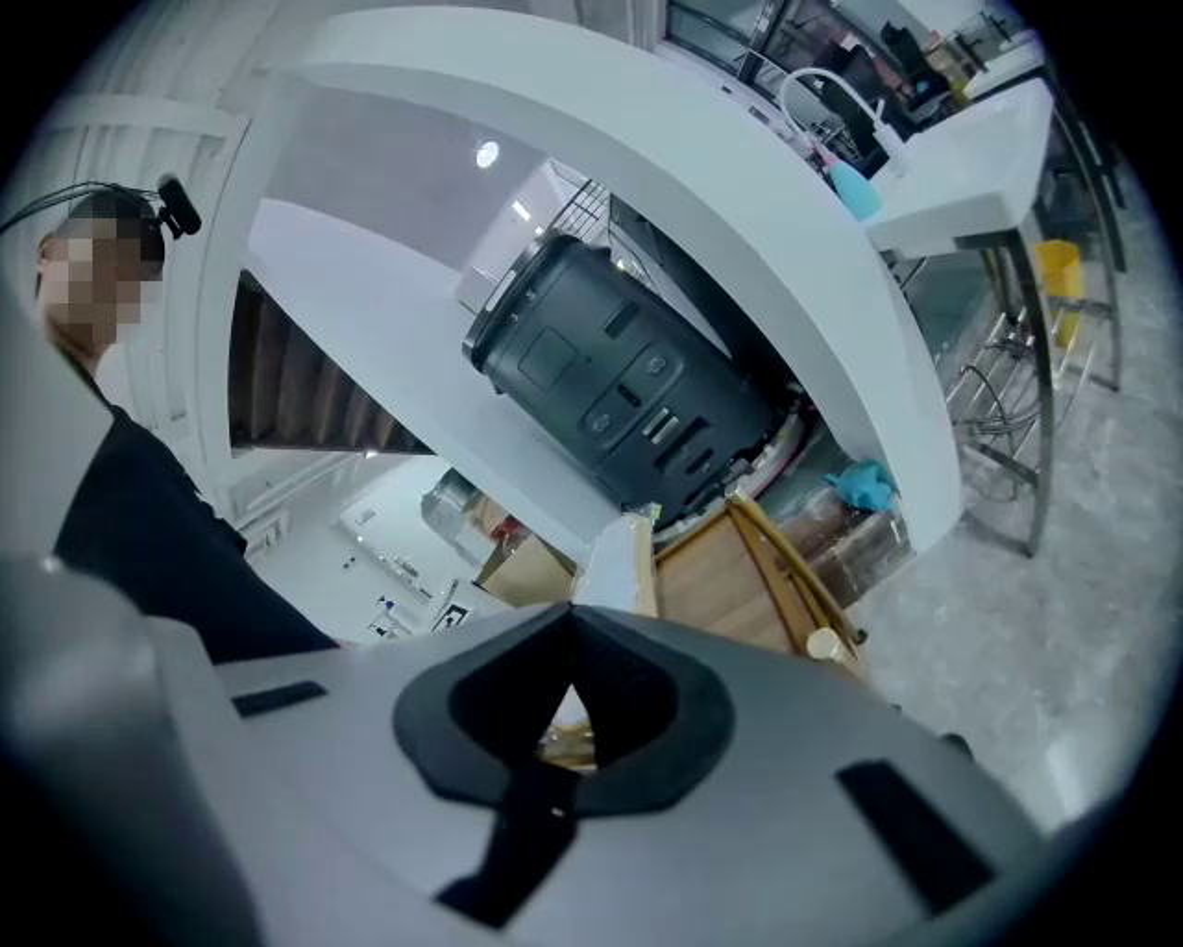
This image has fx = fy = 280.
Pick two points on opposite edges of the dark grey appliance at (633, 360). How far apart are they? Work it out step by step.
Physical size ≈ 52.4 cm
Opposite edges: (558, 441), (677, 314)
Apparent size = √((677 - 558)² + (441 - 314)²) = 174 px
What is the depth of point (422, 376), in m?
0.893
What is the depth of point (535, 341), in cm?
75.5
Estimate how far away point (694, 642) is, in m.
0.072
